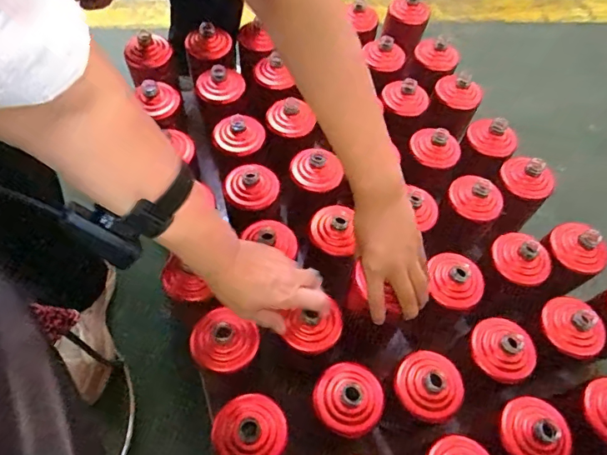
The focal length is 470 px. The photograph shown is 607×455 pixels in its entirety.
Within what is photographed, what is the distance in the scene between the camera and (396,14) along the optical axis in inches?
36.64

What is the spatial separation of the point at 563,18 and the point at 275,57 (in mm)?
1073

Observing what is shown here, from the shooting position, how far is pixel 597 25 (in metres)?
1.340

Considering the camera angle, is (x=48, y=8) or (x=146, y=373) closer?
(x=48, y=8)

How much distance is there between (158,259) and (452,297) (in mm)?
550

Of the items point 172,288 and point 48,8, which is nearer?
point 48,8

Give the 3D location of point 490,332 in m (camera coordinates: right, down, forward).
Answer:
(0.239, 0.134, 0.595)

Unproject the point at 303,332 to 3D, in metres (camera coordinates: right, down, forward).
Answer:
(-0.001, 0.129, 0.572)

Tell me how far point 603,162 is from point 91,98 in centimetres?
127.3

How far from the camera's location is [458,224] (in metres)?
0.808

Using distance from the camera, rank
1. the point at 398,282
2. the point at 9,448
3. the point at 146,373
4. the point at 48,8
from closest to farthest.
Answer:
the point at 48,8, the point at 9,448, the point at 398,282, the point at 146,373

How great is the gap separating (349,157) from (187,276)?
25.9 cm

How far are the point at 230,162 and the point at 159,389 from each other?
44.1 cm

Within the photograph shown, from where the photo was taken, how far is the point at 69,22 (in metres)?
0.266

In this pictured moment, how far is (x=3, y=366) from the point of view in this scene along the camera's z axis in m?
0.328

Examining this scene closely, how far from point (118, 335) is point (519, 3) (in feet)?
4.537

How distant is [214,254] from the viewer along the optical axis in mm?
452

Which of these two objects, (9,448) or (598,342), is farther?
(598,342)

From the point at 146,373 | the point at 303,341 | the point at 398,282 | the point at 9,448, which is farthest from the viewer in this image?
the point at 146,373

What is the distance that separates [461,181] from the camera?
69.9cm

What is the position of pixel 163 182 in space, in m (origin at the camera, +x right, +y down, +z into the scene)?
(-0.110, -0.035, 0.365)

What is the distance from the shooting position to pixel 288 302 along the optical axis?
1.591 ft

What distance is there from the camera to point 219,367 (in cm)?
55.2
